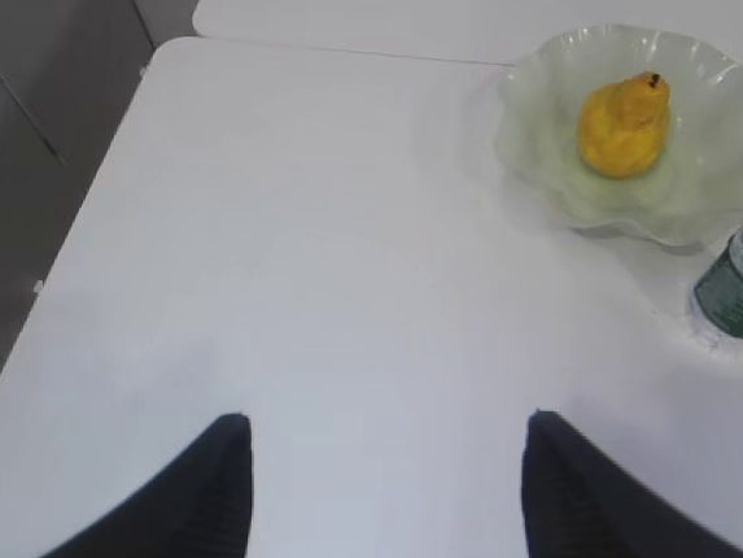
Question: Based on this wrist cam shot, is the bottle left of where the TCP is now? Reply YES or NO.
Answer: NO

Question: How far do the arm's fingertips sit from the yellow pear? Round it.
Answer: 42cm

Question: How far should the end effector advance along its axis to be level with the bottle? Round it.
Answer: 26cm

